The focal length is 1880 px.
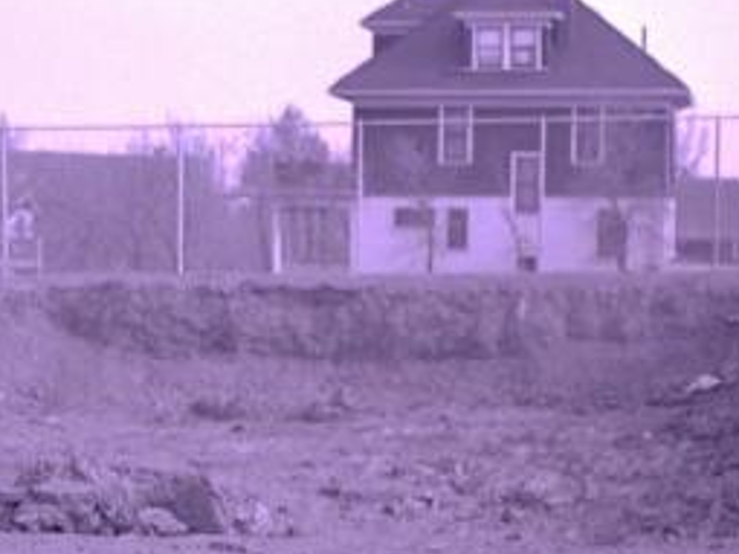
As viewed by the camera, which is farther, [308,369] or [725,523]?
[308,369]

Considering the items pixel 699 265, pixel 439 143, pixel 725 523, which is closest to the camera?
pixel 725 523

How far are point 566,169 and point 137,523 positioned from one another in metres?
25.1

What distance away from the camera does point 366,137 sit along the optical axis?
39.5 m

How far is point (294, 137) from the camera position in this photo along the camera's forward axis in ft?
123

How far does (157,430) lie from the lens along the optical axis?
22.5 meters

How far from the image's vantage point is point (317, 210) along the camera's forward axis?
36.5m

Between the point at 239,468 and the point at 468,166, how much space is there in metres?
21.2

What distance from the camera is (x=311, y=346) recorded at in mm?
27477

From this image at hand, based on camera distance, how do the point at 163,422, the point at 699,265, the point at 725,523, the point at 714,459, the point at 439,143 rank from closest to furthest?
the point at 725,523
the point at 714,459
the point at 163,422
the point at 699,265
the point at 439,143

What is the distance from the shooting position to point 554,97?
40147mm

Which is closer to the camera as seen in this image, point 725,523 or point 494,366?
point 725,523

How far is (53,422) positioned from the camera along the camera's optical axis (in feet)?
73.9

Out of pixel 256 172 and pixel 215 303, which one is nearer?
pixel 215 303

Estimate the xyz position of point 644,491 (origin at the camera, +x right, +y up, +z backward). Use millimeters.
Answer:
(2563, -2002, -17632)

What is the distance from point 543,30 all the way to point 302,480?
82.6 ft

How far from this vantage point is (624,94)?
39598 mm

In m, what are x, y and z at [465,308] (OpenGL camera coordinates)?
(1.38, -0.46, -27.37)

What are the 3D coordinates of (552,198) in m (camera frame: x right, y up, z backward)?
(3.36, 1.44, -34.97)

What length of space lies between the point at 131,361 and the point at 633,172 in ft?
35.3

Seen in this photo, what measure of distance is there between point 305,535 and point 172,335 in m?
14.5

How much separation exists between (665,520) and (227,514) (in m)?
3.75

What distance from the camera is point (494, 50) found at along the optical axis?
41.5 meters
